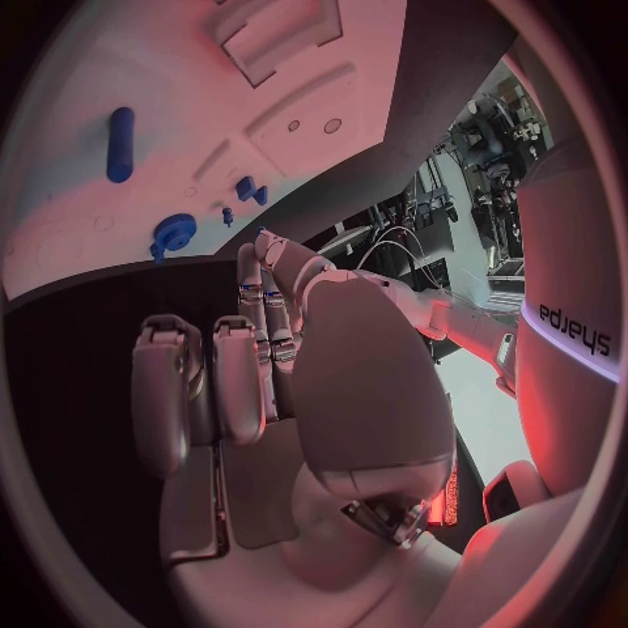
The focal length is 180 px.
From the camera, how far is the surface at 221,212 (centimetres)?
The depth is 24cm.
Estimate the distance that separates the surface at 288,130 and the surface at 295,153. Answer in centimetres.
About 4cm.
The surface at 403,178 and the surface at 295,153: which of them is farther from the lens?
the surface at 403,178
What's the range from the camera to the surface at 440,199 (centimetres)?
114cm or so.
